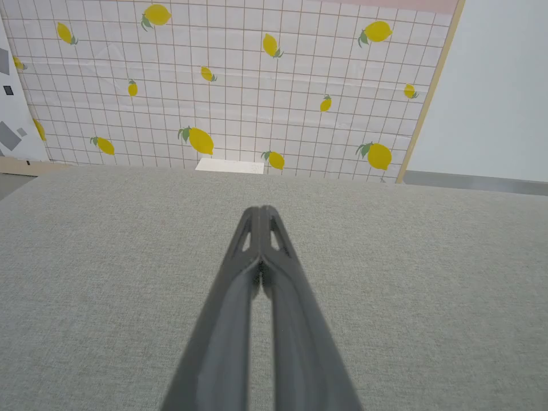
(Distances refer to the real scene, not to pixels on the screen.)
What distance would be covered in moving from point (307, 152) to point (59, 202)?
0.731 meters

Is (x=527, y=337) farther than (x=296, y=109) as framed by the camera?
No

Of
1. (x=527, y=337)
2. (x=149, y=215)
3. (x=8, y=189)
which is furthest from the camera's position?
(x=8, y=189)

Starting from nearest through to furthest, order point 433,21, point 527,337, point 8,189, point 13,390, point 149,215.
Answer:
point 13,390
point 527,337
point 149,215
point 433,21
point 8,189

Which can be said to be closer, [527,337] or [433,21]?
[527,337]

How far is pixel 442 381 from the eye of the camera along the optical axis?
19.9 centimetres

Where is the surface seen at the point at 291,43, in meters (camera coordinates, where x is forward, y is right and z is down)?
(0.749, 0.048, -0.444)

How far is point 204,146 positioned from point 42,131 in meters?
0.574

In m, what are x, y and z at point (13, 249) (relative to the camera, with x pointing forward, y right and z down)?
(0.260, -0.267, 0.046)

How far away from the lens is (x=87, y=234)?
283 mm

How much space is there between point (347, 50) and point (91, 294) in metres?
0.814

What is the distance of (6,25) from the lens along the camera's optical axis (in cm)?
69.0

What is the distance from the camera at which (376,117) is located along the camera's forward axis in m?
0.865

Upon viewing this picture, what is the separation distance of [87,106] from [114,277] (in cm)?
84.7

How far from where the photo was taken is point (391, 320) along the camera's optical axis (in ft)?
0.765

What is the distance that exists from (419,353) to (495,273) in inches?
5.61

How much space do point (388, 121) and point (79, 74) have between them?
952mm

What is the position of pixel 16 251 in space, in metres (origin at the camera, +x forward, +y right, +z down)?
(0.257, -0.261, 0.047)

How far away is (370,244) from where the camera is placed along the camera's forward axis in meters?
0.308

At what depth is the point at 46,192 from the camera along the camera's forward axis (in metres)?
0.354

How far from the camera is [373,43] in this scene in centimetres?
75.3

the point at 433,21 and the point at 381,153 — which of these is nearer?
the point at 433,21

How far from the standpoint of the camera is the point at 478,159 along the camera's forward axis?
3.748 ft
